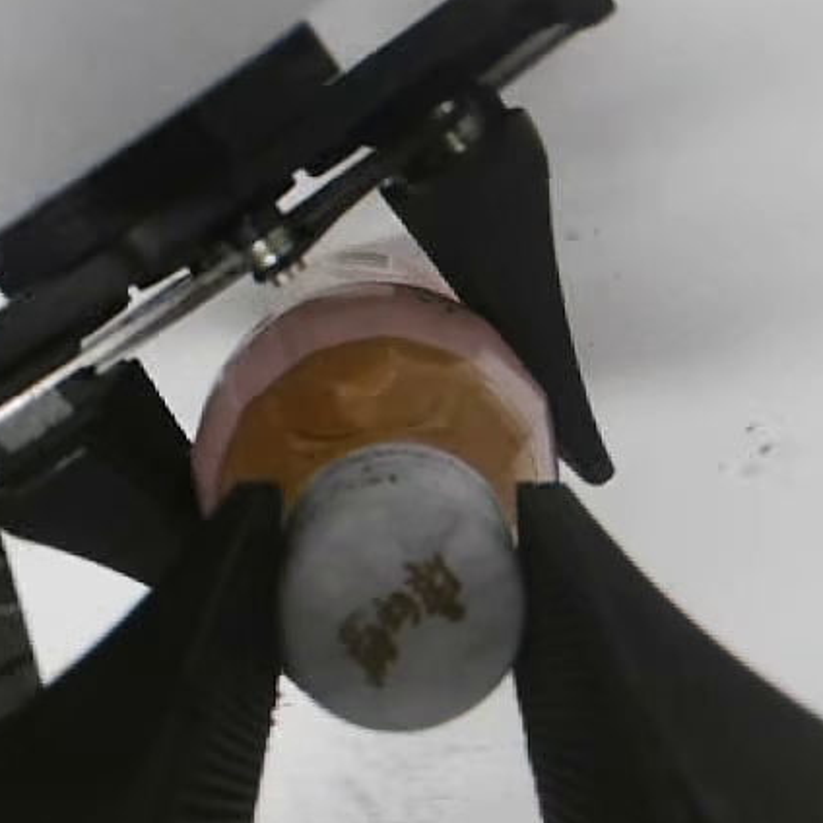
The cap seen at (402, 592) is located 0.017 m from the end effector's fingertips.
